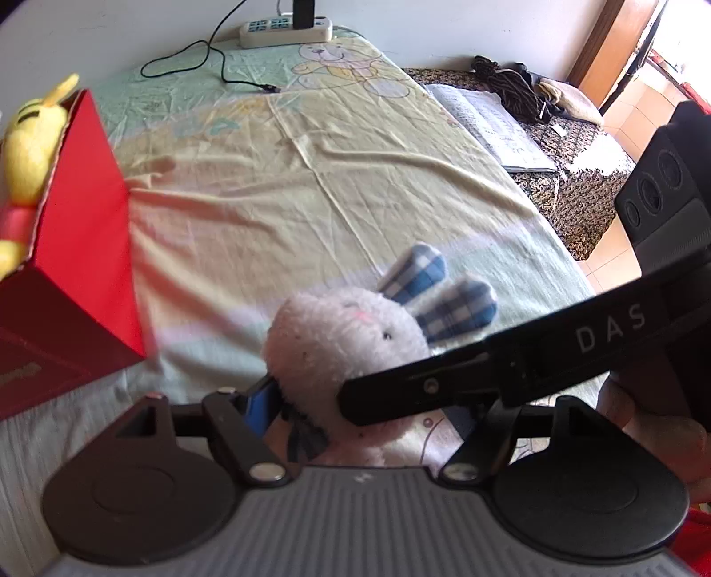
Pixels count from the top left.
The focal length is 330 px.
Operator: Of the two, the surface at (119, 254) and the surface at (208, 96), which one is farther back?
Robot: the surface at (208, 96)
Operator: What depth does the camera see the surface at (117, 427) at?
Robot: ~0.063 m
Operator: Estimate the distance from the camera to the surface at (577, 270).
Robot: ~0.296 m
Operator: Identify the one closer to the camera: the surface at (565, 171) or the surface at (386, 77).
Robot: the surface at (386, 77)
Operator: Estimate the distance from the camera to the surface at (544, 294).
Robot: ~0.272 m
